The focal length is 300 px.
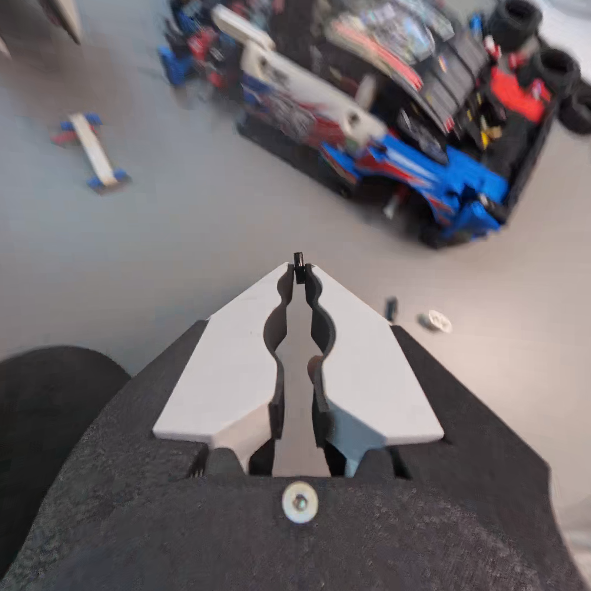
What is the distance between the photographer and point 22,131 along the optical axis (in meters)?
0.204

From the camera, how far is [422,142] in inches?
6.58

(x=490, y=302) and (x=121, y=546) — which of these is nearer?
(x=121, y=546)

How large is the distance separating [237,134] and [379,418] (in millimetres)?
221

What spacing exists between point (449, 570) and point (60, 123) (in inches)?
11.52

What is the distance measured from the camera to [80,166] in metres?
0.202

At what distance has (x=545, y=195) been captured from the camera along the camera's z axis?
233 millimetres

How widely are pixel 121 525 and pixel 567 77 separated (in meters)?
0.378

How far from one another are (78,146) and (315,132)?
16.1 centimetres

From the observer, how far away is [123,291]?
0.184 metres

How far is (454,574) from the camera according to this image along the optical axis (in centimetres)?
4.2

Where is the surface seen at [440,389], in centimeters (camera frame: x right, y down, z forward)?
(3.6, 2.3, 7.3)

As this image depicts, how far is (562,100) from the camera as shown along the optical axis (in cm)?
25.0

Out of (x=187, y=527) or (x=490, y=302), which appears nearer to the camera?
(x=187, y=527)

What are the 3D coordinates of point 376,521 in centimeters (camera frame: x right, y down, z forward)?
(1.3, 3.6, 4.7)

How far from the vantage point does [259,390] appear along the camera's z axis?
0.073 metres

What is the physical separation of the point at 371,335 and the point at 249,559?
0.200ft

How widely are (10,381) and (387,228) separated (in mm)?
232

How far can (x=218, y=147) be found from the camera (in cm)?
21.6

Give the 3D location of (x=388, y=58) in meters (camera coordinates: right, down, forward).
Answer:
(0.050, -0.127, 0.158)
